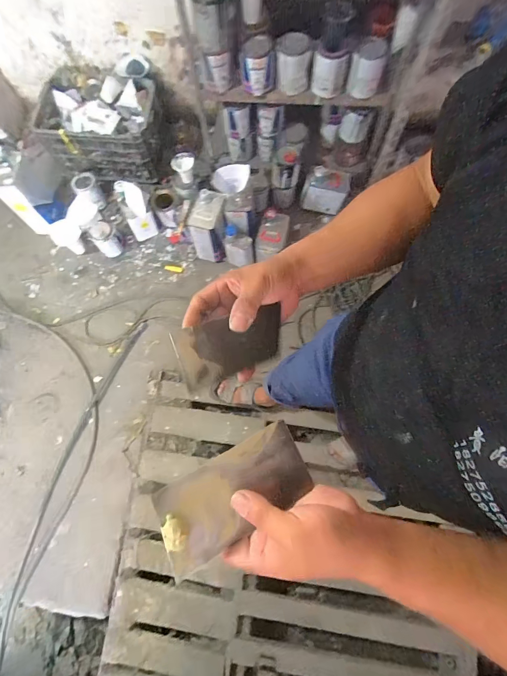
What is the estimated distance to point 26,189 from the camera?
55.90 inches

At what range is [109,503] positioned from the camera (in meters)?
1.258

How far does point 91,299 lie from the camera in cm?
149.2

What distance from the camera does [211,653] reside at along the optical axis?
115.7 cm

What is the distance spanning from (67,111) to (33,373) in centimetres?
119.5

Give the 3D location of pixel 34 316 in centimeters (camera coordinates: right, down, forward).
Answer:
(-94.4, -9.1, 151.1)

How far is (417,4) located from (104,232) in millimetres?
1297

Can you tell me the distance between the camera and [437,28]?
959 millimetres

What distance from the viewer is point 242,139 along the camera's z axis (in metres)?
1.470

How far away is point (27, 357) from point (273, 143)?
1.378 m

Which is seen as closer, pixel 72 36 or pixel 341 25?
pixel 341 25

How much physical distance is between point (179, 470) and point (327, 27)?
1538 millimetres

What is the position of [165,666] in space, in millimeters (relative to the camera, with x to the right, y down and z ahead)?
(-285, 1064, 1134)

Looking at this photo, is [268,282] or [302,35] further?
[302,35]

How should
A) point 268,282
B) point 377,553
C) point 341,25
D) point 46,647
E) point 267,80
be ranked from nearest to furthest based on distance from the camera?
point 377,553 < point 268,282 < point 341,25 < point 267,80 < point 46,647

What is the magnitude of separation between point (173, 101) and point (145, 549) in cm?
185.5

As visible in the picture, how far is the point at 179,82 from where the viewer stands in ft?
5.054

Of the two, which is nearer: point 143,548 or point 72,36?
point 143,548

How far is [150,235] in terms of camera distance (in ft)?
5.290

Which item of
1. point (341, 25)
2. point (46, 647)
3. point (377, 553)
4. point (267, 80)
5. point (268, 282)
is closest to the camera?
point (377, 553)

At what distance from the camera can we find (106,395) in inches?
54.20

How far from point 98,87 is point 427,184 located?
171.7 cm

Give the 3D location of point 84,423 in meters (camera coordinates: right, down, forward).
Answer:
(-0.645, 0.327, 1.338)
